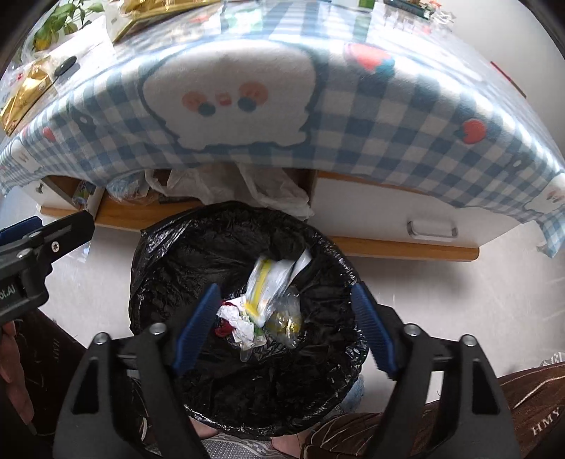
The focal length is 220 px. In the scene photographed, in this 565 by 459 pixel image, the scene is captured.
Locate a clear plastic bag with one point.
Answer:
(285, 321)

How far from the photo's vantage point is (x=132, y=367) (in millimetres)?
54

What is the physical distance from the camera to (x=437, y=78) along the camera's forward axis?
7.4 centimetres

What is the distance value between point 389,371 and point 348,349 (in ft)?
0.576

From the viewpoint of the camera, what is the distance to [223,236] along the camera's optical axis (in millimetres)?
283

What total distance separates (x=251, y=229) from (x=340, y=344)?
18.2 cm

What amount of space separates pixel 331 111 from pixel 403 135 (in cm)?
4.7

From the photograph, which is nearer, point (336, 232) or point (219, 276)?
point (336, 232)

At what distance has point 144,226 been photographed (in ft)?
1.187

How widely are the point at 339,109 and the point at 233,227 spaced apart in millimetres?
206

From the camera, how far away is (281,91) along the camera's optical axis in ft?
0.311

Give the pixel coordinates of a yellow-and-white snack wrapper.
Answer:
(263, 282)

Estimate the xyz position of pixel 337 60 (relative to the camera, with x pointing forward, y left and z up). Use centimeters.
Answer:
(7.6, -2.3, 7.8)

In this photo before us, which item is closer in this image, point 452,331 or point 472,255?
point 472,255

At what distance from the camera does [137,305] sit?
211 millimetres

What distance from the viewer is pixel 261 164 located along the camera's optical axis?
15.7cm

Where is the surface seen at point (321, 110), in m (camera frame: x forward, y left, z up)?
(0.104, -0.018, 0.064)

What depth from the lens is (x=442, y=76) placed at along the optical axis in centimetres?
7.6

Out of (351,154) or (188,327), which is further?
(351,154)
